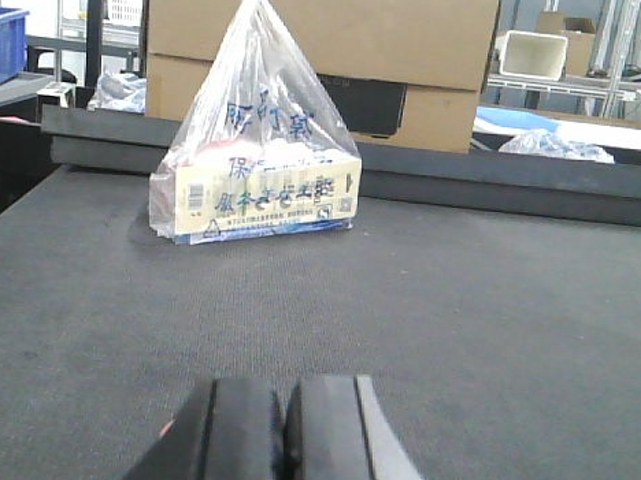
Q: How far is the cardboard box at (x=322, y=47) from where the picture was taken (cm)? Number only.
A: 87.4
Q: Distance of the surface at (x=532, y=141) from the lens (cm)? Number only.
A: 170.3
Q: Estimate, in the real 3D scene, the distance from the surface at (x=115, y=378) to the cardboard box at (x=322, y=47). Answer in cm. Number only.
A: 58.0
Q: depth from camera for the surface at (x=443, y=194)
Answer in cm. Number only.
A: 94.0
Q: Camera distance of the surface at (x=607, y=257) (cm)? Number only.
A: 82.1
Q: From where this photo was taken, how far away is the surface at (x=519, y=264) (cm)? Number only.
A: 75.3
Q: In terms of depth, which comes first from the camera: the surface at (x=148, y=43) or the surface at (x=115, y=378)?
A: surface at (x=115, y=378)
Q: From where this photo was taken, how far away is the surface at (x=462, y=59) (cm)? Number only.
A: 91.5
